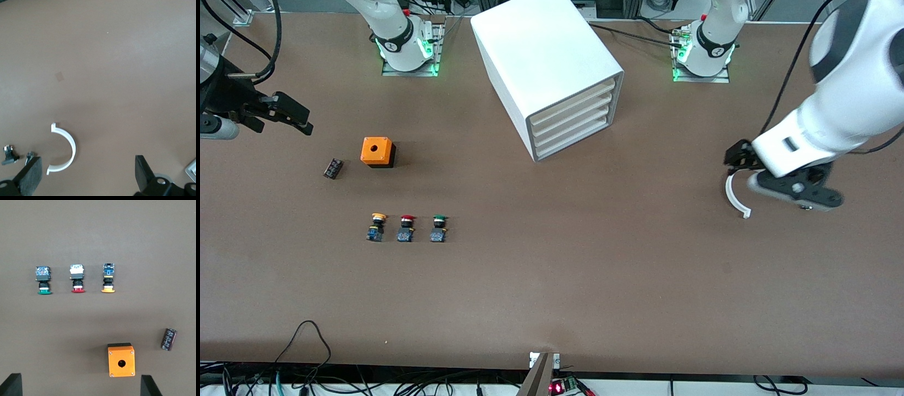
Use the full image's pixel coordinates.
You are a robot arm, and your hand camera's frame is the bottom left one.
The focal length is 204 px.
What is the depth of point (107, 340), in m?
0.622
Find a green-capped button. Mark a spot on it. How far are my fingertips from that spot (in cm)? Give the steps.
Where the fingertips would meet: at (83, 380), depth ≈ 16.4 cm
Green-capped button: at (43, 279), depth ≈ 56.7 cm
Ahead = object depth - fingertip depth = 56.7 - 16.4 = 40.3 cm
Right of the fingertips ≈ -13.9 cm
Down from the fingertips ≈ -13.5 cm
Distance = √(ahead² + right² + down²) = √(40.3² + (-13.9)² + (-13.5)²) = 44.7 cm
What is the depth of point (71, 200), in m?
0.563
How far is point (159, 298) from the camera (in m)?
0.600
